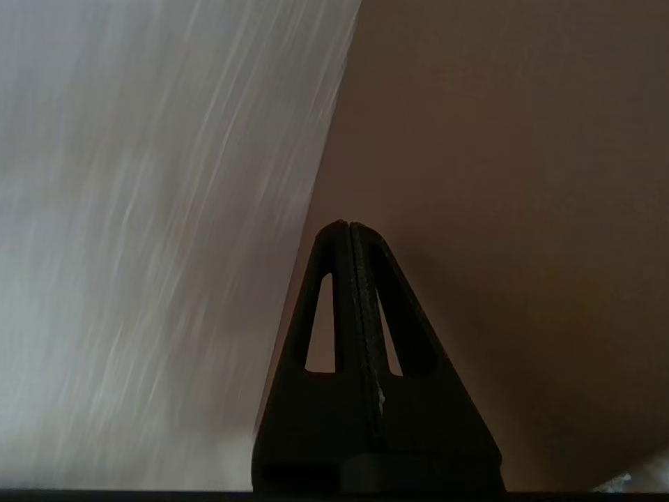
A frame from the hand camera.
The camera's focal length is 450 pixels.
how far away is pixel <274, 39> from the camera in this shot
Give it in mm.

~141 millimetres

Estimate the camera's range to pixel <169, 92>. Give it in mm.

~136 millimetres

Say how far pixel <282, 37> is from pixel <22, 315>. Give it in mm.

~140 millimetres

